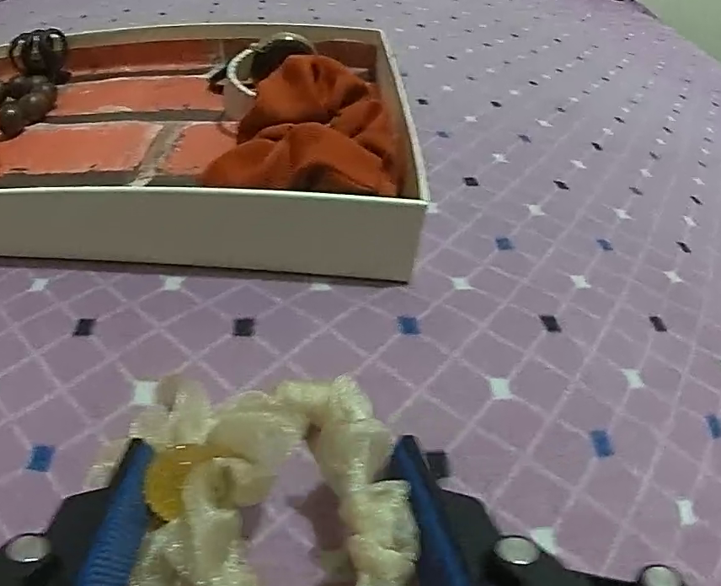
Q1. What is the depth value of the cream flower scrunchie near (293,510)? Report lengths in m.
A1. 0.12 meters

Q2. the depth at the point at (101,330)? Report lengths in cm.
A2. 15 centimeters

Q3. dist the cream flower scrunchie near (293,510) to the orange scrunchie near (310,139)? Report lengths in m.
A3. 0.13 meters

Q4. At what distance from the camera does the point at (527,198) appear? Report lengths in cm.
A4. 25 centimeters

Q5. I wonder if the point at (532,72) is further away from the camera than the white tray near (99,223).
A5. Yes

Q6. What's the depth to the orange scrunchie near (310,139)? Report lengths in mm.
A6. 185 millimeters

